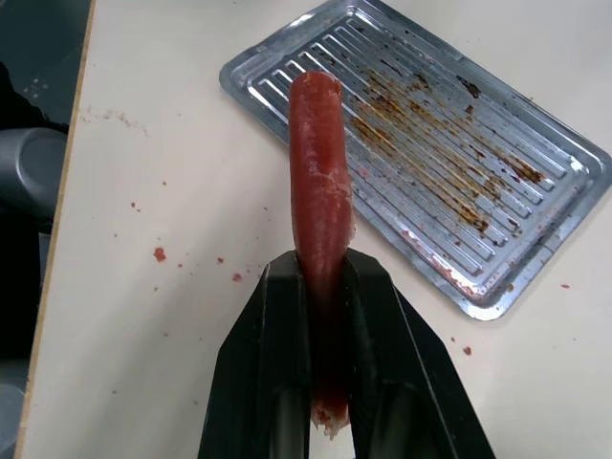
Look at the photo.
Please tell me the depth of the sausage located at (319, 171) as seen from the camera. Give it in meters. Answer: 0.089 m.
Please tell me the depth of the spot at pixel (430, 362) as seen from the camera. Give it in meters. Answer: 0.062 m.
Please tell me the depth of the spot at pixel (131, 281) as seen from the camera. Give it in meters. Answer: 0.211 m.
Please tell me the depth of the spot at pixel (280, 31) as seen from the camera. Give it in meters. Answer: 0.264 m.
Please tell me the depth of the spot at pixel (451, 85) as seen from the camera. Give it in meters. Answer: 0.252 m.
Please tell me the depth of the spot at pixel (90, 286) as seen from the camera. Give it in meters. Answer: 0.210 m.
